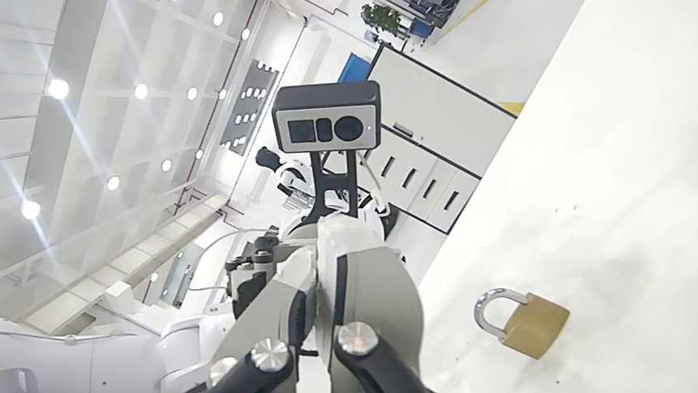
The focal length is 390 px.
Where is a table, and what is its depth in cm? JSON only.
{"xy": [669, 156], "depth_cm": 25.3}
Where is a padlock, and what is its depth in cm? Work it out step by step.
Location: (535, 321)
Edge pixels: (505, 345), (530, 292)
Apparent size = √((530 - 505)² + (345 - 292)²) = 59 px
Real size ≈ 4.5 cm
Distance from the camera = focal length × real size / apparent size = 390 × 4.5 / 59 = 29.7 cm
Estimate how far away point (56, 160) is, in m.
4.133
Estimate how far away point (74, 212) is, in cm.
473.4
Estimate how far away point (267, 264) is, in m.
0.237
